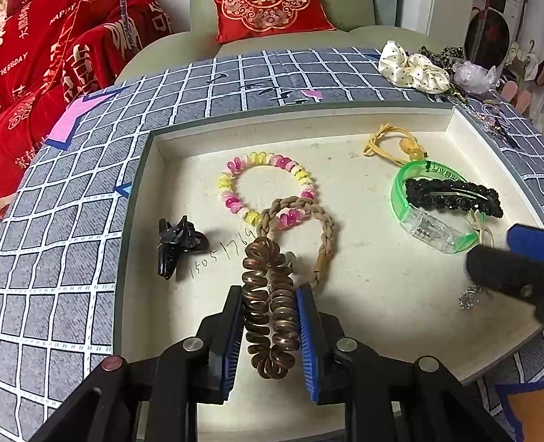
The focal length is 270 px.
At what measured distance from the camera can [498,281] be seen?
0.273ft

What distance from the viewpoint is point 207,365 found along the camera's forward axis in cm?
7.3

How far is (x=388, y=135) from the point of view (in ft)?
0.722

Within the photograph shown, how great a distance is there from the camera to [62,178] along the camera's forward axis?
22.6 centimetres

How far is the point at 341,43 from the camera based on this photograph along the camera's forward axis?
2.190 feet

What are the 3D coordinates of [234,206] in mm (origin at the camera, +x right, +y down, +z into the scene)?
(-24, -10, 171)

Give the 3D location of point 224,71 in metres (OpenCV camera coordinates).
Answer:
(-0.066, -0.209, 0.332)

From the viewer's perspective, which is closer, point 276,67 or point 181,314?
point 181,314

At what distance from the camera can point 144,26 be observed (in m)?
0.868

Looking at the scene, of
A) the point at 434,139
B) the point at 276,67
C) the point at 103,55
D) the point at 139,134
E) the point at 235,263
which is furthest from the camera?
the point at 103,55

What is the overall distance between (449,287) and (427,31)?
3.982 ft

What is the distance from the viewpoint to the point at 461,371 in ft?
0.352

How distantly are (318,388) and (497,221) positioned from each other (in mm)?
204

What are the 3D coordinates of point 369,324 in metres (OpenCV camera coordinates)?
(0.052, 0.055, 0.131)

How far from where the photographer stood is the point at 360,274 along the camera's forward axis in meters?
0.148

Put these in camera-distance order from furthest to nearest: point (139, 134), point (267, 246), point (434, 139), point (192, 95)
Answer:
1. point (192, 95)
2. point (139, 134)
3. point (434, 139)
4. point (267, 246)

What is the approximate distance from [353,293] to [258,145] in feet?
0.454

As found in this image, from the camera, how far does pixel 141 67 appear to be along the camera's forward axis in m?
0.541

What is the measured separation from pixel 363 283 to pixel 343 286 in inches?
0.47

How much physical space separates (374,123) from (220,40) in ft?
2.682

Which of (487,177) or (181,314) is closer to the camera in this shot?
(181,314)

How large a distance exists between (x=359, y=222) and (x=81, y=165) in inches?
10.90
